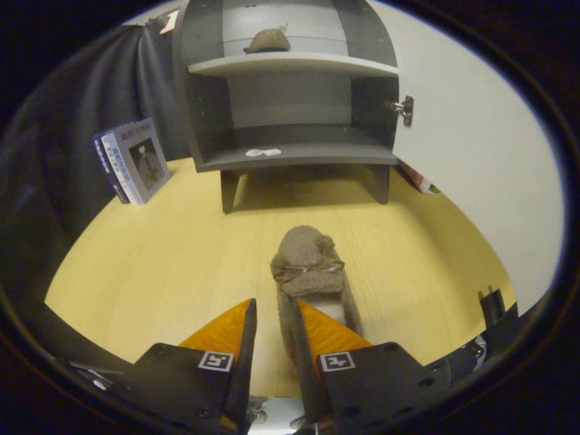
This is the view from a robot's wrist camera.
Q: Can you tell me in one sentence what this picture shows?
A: A gripper with orange-lined fingers reaches toward a fuzzy brown slipper on a light wooden surface, in front of an open grey cabinet with a similar brown item on its shelf.
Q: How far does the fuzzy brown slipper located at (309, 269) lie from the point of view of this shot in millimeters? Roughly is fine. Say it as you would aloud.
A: One hundred eighty-seven millimetres.
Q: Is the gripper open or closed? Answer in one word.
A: Open
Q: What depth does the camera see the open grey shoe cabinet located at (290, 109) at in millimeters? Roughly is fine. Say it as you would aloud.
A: Five hundred one millimetres.
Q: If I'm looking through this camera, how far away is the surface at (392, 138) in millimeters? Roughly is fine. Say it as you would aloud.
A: Three hundred fourteen millimetres.
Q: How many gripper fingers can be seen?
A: Two fingers
